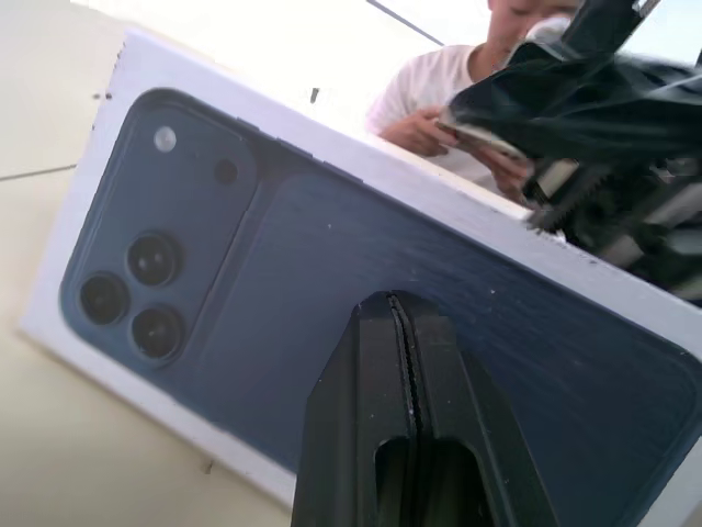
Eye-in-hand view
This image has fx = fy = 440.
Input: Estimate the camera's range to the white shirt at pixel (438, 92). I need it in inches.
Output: Maybe 34.3in.
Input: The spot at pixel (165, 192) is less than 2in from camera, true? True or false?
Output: False.
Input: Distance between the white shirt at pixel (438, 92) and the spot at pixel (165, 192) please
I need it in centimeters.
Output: Roughly 85.0cm in a straight line.
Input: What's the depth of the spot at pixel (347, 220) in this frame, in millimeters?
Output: Roughly 107mm.
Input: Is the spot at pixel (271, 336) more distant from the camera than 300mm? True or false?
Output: False.
